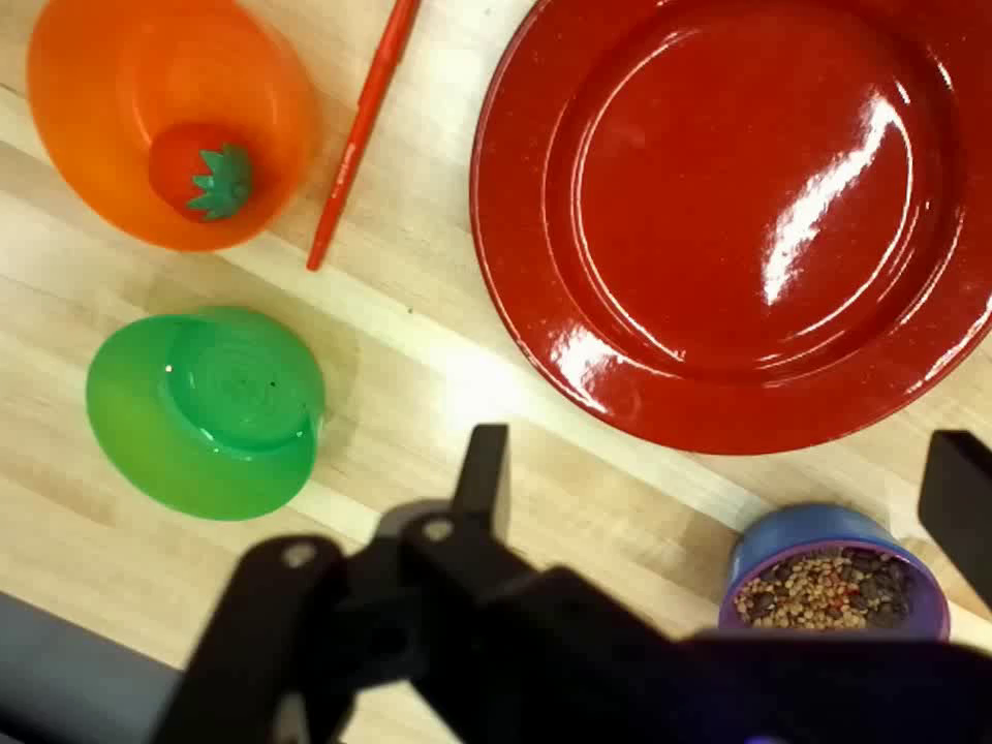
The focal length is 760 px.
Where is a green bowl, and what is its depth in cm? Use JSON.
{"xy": [204, 378], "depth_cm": 43.0}
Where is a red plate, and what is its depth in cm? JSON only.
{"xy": [765, 163], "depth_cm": 35.9}
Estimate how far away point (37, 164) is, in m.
0.39
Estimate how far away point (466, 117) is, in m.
0.36
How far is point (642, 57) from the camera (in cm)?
34.2
